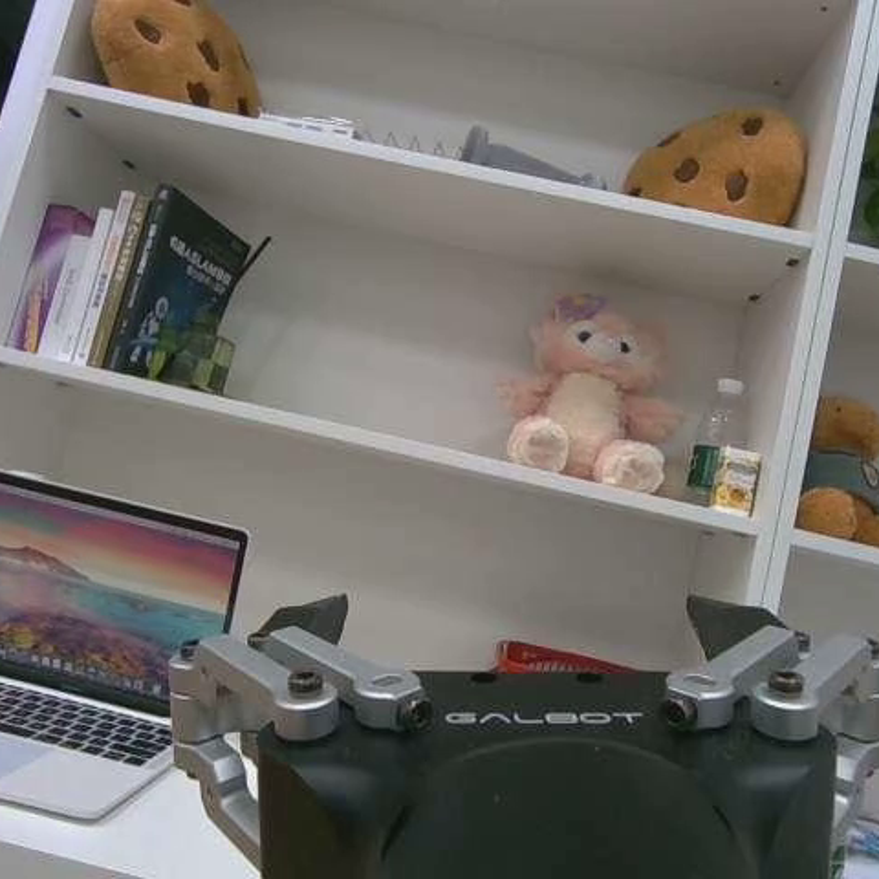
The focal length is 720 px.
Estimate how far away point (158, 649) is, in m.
0.711
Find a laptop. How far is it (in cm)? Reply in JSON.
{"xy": [63, 632], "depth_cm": 71.6}
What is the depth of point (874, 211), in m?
0.954
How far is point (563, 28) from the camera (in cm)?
105.8
